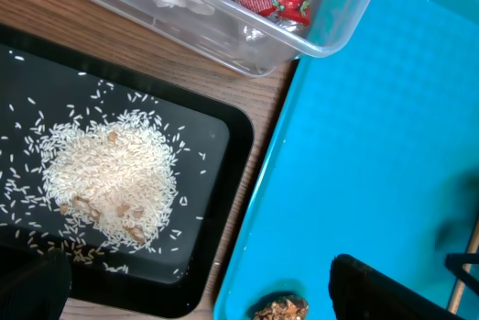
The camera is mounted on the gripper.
Query: Test item: indicate whether the black tray at (155,292) is located left or right of the gripper.
Result: Left, I think.
Query: Work out whether, in its camera frame, the gripper shifts up or down to point straight at the black tray at (155,292).
Result: Down, in the image.
Query: How far forward, along the gripper's axis, is the black tray at (155,292) from the tips of the jaws?
Result: Around 4.8 inches to go.
